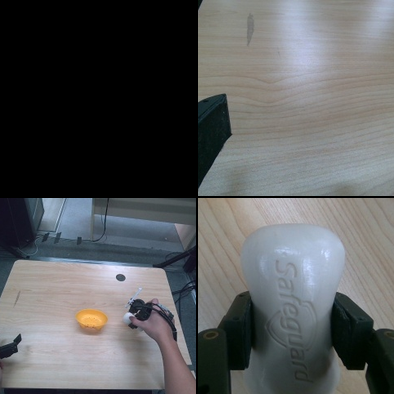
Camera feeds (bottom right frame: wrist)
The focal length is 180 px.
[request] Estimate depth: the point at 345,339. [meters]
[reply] 0.077 m
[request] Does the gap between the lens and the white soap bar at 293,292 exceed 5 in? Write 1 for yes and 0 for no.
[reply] 0
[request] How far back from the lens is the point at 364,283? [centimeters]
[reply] 14.9 cm
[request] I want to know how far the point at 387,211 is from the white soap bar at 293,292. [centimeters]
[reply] 11.9 cm
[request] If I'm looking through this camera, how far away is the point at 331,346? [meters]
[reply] 0.088 m
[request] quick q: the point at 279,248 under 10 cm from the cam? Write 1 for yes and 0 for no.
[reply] 1
